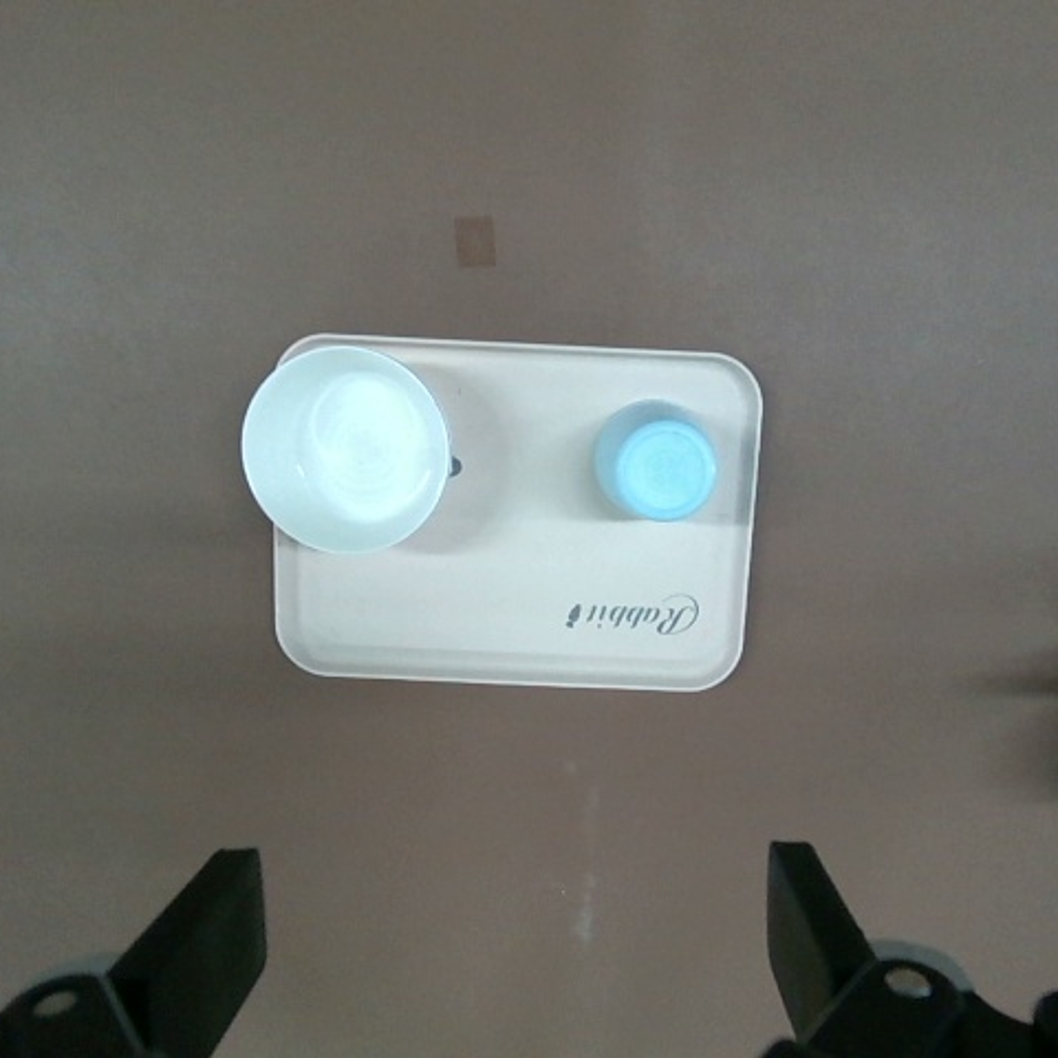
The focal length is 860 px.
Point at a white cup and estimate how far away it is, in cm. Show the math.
Pixel: (349, 457)
Edges: (259, 392), (433, 508)
Size in pixels = sqrt((433 - 259)**2 + (508 - 392)**2) = 209 px
Physical size ~ 11.8 cm
Distance from the camera = focal length * physical size / size in pixels = 860 * 11.8 / 209 = 48.6 cm
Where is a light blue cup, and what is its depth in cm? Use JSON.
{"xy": [657, 463], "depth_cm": 45.5}
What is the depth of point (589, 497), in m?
0.552
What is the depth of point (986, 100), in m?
0.517
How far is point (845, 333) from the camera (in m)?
0.539
